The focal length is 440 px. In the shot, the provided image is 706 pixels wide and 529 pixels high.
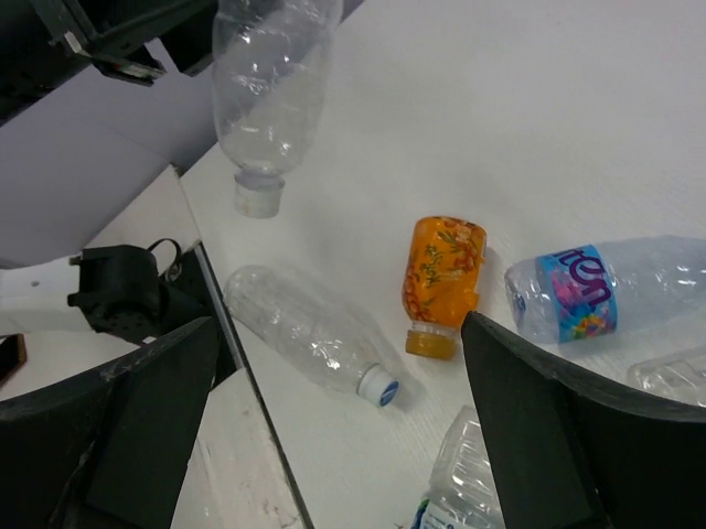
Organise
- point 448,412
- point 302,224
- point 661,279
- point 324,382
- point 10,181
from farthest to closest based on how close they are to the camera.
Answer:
1. point 10,181
2. point 302,224
3. point 324,382
4. point 448,412
5. point 661,279

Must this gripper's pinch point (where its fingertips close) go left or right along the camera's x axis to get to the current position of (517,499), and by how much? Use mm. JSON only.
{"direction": "right", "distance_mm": 43}

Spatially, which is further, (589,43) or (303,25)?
(589,43)

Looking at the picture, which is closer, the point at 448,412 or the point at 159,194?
the point at 448,412

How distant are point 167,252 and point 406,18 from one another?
454mm

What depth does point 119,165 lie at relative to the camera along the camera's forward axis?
65.7cm

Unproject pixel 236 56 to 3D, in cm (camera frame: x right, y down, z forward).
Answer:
(-6.4, -11.5, 23.6)

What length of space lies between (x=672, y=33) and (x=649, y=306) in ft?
0.86

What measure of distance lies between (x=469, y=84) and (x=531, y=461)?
0.46 metres

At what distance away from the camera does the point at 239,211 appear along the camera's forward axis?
294mm

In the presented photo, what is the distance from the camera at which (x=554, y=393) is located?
82mm

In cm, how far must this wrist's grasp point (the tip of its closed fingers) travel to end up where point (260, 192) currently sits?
16.1

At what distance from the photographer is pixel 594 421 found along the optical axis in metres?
0.07

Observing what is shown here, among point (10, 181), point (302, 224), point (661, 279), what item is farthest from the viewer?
point (10, 181)

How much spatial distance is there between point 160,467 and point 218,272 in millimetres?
473

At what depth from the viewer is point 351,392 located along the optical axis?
37.7 cm

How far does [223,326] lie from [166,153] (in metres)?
0.33

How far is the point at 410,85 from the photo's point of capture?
512mm

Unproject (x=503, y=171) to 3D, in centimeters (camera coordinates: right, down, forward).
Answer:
(14.2, -9.2, 41.5)

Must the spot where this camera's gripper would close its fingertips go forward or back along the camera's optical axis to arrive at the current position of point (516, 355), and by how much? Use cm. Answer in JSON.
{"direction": "back", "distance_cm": 4.7}

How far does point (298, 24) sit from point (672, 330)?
321 mm

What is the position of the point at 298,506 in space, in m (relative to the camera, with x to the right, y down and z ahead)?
(-0.052, 0.219, 0.397)

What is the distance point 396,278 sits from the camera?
0.43 metres

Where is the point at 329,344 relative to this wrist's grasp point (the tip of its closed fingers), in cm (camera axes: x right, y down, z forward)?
(-1.8, 4.9, 24.2)

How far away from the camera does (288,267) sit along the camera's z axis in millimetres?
504

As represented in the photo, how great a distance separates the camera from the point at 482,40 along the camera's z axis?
485 millimetres
